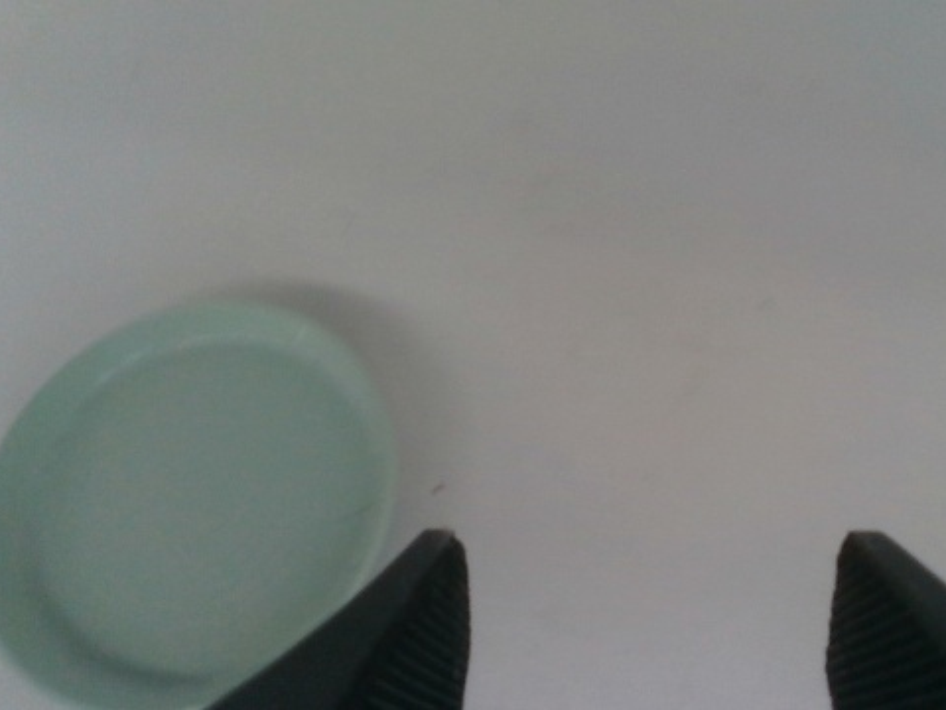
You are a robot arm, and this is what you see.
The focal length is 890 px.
Measured from the fingertips, the green bowl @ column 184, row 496 is 377 millimeters away.
